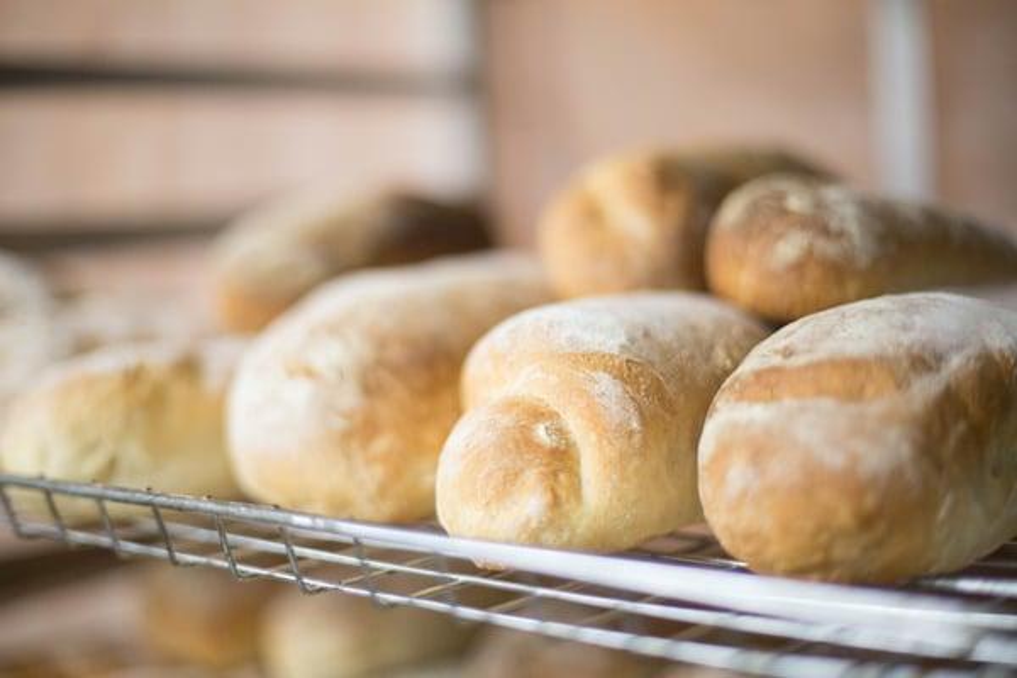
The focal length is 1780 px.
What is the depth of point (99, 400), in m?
0.958
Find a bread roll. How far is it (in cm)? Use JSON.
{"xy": [587, 421], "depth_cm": 72.2}
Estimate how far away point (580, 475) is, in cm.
71.7
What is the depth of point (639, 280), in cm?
88.9
